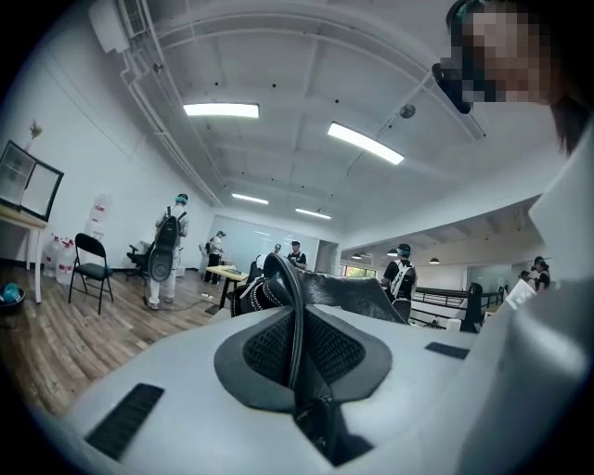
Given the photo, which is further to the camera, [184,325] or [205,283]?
[205,283]

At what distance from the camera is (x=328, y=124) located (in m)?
2.287

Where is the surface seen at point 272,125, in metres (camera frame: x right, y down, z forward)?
(-0.550, -2.399, 2.527)

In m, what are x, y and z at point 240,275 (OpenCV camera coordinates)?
(-0.946, 0.634, 2.184)

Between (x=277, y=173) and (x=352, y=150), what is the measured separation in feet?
7.880

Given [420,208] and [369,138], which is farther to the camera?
[420,208]

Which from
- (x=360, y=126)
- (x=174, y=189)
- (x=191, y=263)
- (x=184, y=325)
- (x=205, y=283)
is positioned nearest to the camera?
(x=184, y=325)

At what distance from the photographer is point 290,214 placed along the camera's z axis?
570.7 centimetres

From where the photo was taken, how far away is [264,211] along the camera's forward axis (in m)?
5.548

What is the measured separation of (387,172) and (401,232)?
1.580 meters

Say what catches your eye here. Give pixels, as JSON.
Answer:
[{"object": "thin strap", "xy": [299, 325]}]

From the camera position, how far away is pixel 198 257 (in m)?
4.453

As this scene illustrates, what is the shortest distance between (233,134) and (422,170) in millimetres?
4660

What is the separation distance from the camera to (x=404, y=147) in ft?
7.200

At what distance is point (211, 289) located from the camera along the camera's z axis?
2.989m

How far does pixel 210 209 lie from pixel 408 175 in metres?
6.439

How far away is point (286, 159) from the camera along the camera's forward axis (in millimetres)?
3544

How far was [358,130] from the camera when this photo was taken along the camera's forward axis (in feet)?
7.267
